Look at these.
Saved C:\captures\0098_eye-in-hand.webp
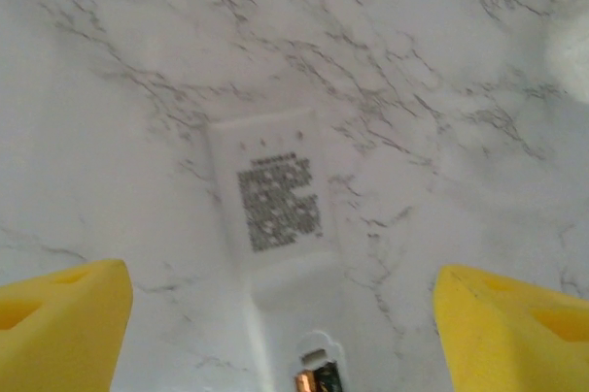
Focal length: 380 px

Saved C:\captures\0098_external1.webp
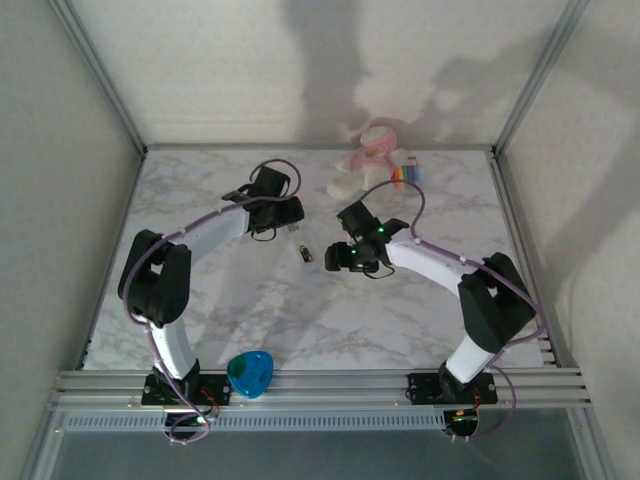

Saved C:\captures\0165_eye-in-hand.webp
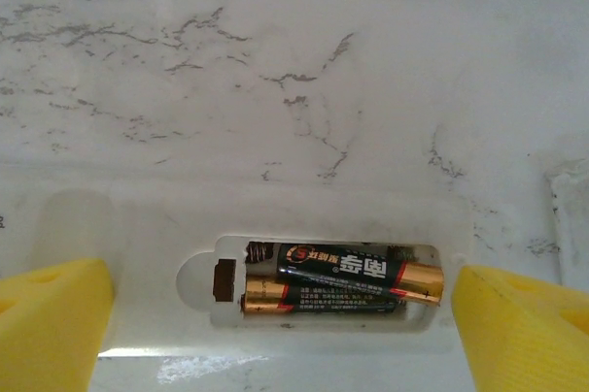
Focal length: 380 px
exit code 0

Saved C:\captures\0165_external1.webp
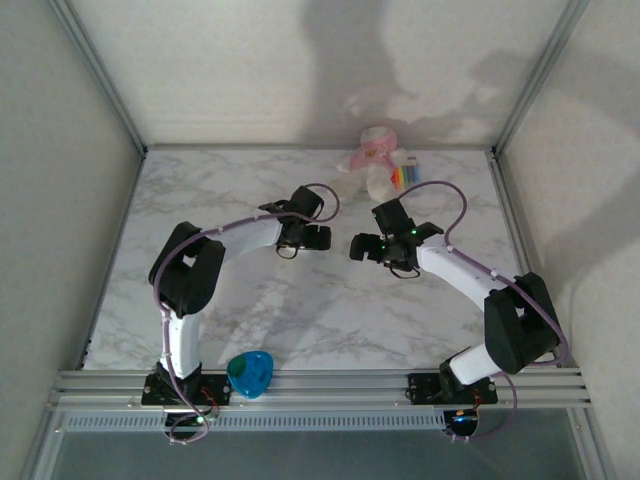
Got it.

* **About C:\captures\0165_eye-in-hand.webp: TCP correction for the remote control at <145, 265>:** left by 34 millimeters and up by 5 millimeters
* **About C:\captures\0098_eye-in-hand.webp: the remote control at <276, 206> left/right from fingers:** left by 3 millimeters
